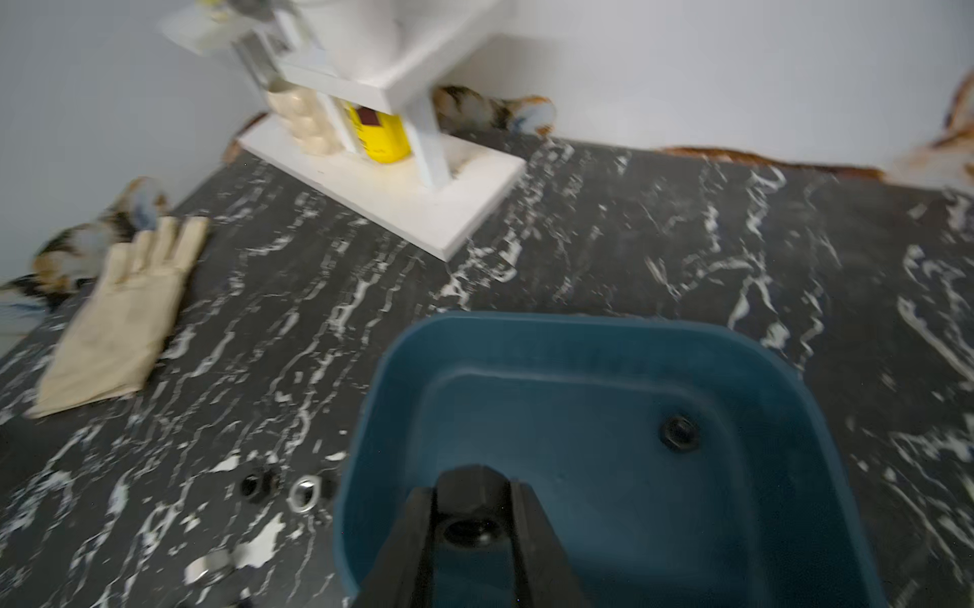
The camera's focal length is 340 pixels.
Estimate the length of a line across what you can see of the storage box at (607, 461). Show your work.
Physical size ≈ 24.6 cm
Edge pixels: (351, 450), (844, 473)
Apparent size = √((844 − 351)² + (473 − 450)²) = 494 px
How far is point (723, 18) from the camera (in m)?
0.301
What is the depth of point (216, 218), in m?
0.486
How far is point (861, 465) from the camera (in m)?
0.207
